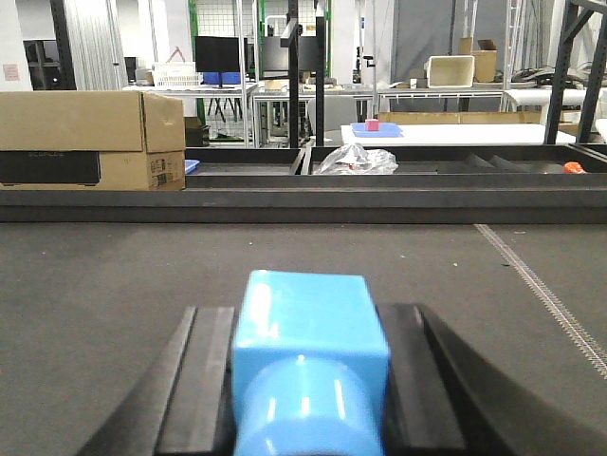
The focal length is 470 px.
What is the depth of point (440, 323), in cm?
10.4
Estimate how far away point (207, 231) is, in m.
0.994
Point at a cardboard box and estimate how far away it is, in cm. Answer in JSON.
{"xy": [74, 140], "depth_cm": 101.7}
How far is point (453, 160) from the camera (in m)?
1.882
